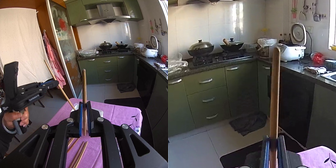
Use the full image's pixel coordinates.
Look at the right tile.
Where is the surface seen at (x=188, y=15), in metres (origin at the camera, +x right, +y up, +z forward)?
(-0.856, 0.918, 1.762)

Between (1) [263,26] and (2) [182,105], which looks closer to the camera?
(2) [182,105]

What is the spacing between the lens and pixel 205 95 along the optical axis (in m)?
1.645

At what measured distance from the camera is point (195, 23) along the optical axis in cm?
183.9

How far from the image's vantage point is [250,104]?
1965 mm

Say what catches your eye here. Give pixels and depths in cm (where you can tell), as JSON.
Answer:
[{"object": "long wooden chopstick", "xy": [275, 99]}, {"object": "purple tablecloth", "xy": [321, 158], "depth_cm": 45.7}]

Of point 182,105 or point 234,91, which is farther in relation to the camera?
point 234,91

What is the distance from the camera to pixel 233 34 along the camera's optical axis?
6.968 ft

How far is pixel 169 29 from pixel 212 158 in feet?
5.397

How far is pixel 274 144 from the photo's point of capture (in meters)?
0.110

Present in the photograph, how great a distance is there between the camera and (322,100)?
3.322 feet

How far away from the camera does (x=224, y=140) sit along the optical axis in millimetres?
1639

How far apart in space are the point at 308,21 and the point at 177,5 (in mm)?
1667

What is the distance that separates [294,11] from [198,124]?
184.7 centimetres

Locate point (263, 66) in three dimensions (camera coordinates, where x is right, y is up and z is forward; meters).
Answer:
(0.125, 0.194, 1.683)

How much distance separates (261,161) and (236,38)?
2.206 metres

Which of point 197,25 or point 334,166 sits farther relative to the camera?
point 197,25

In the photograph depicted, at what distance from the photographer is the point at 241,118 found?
1961 mm
